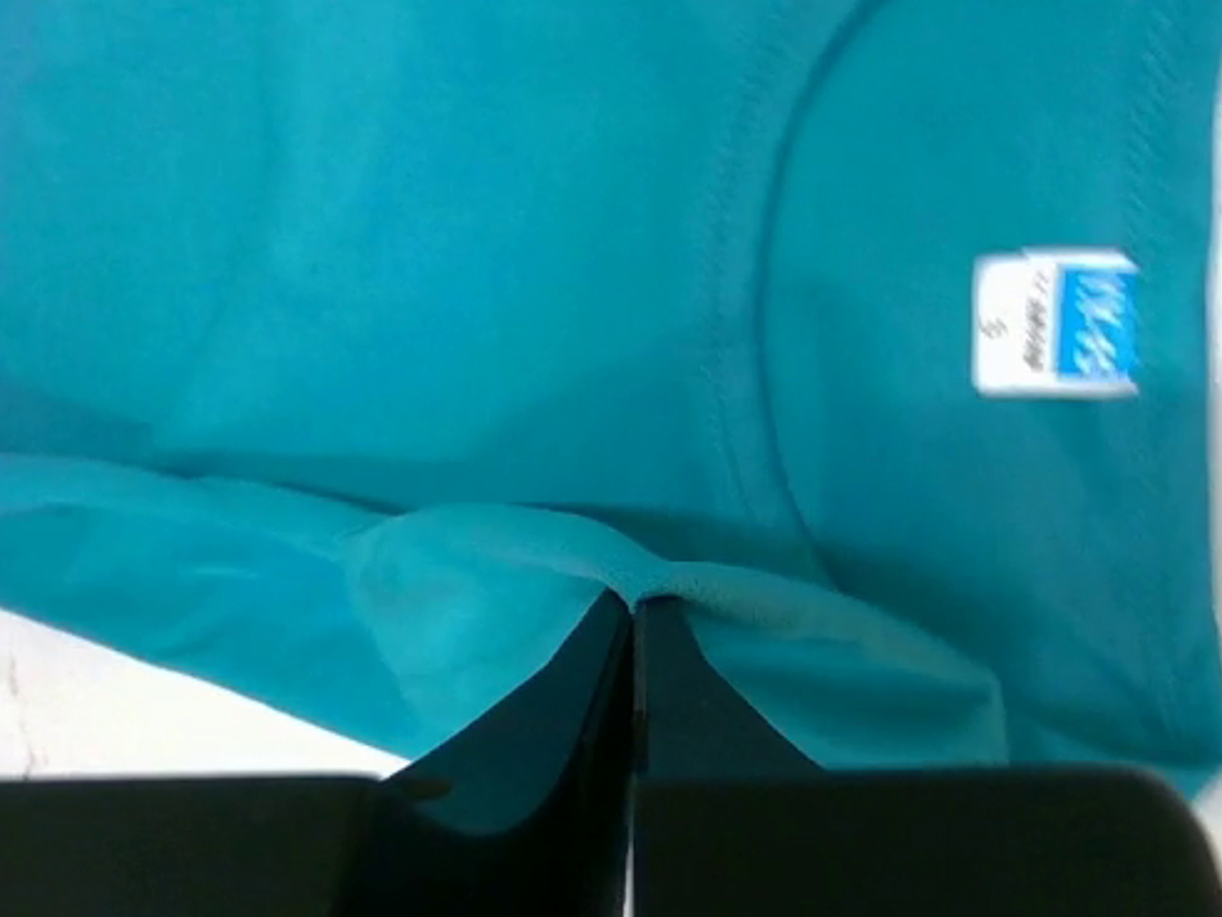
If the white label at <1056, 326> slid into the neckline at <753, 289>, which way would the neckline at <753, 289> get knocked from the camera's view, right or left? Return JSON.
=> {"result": "left"}
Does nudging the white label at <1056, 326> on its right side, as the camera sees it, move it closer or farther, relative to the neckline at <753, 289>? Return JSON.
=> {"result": "closer"}
